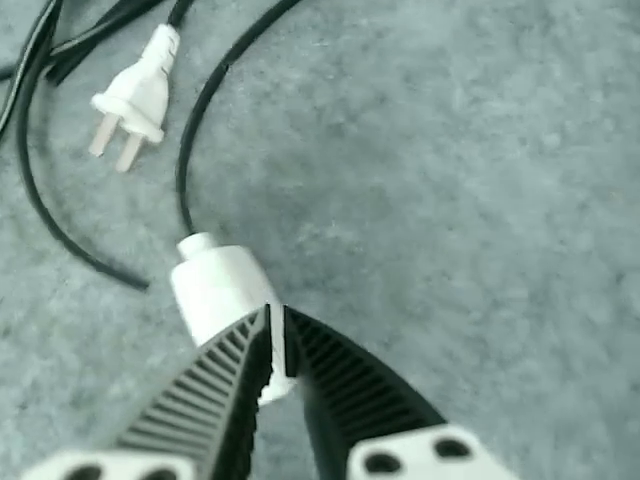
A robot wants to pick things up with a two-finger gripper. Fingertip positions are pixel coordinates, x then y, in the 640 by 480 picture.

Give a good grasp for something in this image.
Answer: [[93, 72], [191, 113]]

